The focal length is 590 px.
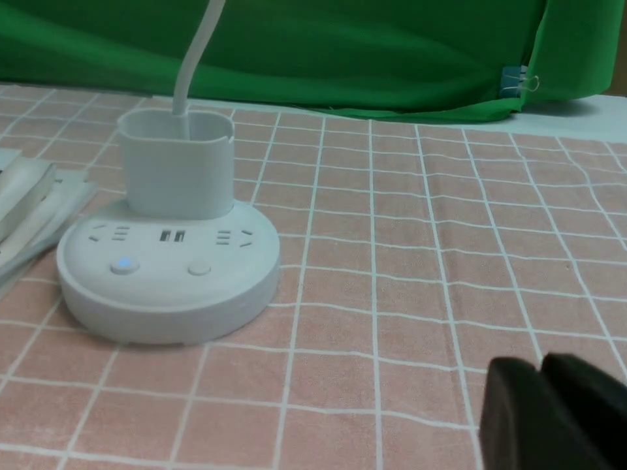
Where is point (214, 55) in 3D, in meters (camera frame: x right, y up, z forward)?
(-0.109, 0.198, 0.653)

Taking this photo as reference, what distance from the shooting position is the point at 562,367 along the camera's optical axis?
0.114 meters

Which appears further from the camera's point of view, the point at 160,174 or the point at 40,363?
the point at 160,174

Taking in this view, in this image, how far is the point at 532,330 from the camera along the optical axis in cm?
36.8

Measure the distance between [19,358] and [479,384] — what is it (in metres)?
0.247

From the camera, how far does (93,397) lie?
0.295 m

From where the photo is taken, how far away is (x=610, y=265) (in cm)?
43.5

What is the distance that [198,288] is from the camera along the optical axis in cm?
32.9

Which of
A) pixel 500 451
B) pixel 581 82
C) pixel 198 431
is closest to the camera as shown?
pixel 500 451

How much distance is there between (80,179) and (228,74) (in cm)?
24.9

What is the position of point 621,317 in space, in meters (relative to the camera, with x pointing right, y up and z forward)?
(0.200, -0.054, 0.387)

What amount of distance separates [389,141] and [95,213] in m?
0.301

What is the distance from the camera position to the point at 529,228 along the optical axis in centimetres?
46.8

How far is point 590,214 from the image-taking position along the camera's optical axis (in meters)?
0.496

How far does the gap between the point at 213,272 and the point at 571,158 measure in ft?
1.331

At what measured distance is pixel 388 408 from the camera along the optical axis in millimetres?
306

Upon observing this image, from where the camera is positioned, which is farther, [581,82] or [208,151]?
[581,82]

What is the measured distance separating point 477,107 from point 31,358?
0.515 m

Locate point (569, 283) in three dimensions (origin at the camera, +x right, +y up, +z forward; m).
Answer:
(0.177, -0.034, 0.412)

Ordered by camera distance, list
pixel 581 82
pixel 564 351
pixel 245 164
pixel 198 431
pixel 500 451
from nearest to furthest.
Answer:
pixel 500 451 < pixel 198 431 < pixel 564 351 < pixel 245 164 < pixel 581 82

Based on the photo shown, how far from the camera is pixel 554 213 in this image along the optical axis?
0.491m

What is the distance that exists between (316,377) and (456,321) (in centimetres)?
10.3
